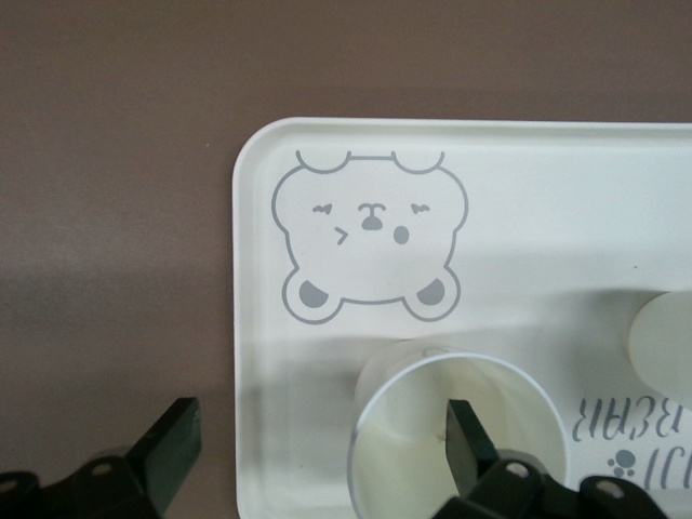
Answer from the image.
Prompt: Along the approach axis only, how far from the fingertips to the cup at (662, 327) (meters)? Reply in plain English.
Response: Measured along the approach axis, the fingertips are short of the cup at (662, 327) by 0.048 meters.

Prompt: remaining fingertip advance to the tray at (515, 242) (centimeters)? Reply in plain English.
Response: For the fingertips to be even with the tray at (515, 242), the arm must advance 6.9 centimeters.

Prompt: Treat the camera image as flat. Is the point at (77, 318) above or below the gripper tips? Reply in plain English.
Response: The point at (77, 318) appears above the gripper tips in the camera image.

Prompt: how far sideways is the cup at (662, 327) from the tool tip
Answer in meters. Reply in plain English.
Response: The lateral shift required before the jaws line up with the cup at (662, 327) is 0.168 meters right.

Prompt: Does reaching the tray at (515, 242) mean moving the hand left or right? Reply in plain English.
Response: With the gripper as reference, the tray at (515, 242) sits to the right.

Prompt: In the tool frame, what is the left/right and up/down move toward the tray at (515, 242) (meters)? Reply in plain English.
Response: Aligning the claw with the tray at (515, 242) in the end effector's frame takes 0.100 meters right and 0.068 meters up.

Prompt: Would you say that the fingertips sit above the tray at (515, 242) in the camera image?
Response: No.

